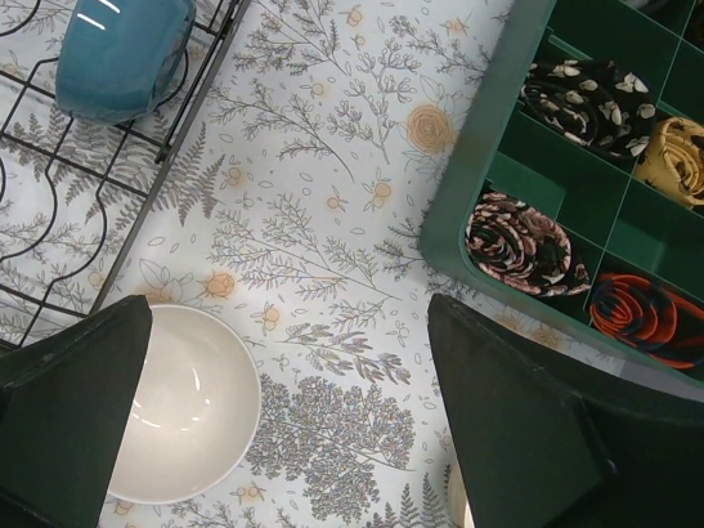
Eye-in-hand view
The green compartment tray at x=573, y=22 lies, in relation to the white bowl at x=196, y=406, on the right side of it in the image.
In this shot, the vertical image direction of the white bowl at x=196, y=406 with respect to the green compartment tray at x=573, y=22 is down.
